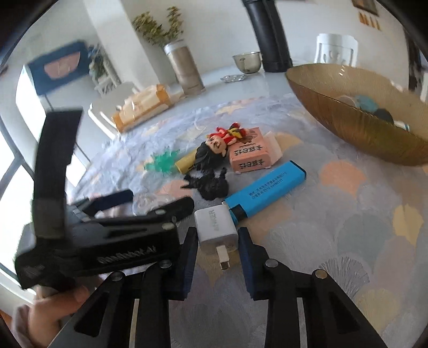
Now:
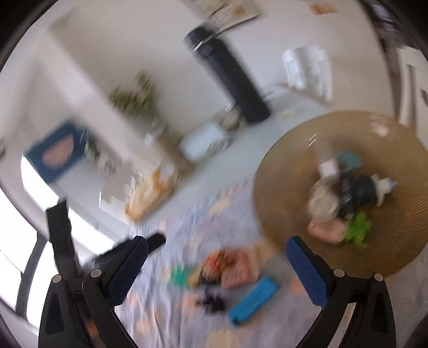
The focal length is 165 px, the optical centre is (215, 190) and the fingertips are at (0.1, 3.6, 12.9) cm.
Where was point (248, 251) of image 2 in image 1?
[265, 135]
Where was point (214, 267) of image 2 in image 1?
[223, 138]
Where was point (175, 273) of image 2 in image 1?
[159, 159]
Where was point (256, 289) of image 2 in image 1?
[274, 172]
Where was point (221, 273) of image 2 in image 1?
[229, 147]
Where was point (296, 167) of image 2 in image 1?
[320, 90]
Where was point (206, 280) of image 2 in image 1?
[210, 149]
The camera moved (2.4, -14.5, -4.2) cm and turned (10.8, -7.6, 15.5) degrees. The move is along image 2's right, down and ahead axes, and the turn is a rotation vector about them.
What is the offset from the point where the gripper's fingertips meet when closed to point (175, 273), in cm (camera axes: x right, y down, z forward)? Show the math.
Match in image 1: (159, 159)
Lens distortion: too large to triangulate
Depth by eye ~ 28.7 cm
Right of the camera ~ -7.9 cm
Down from the camera ~ 16.3 cm
From the fingertips = (right, down, depth) - fingertips = (-7.9, 16.3, 28.7) - (0.1, 3.6, 12.9) = (-8.0, 12.7, 15.8) cm
Would closing now pinch that exact spot? no
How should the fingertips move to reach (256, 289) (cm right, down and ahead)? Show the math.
Match in image 1: (274, 172)
Lens distortion: too large to triangulate
Depth by eye ~ 18.7 cm
Right of the camera ~ 5.5 cm
Down from the camera ~ 13.2 cm
From the fingertips = (right, down, depth) - fingertips = (5.5, 13.2, 18.7) - (0.1, 3.6, 12.9) = (5.4, 9.6, 5.8) cm
Would closing now pinch that exact spot? no
